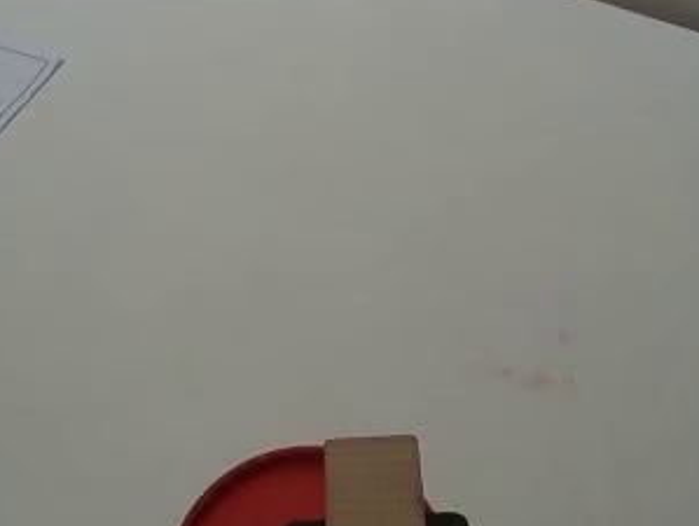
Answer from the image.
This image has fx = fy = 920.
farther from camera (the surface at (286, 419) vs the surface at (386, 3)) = the surface at (386, 3)
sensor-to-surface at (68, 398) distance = 9.2in
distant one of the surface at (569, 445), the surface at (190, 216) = the surface at (190, 216)
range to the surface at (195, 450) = 9.0in
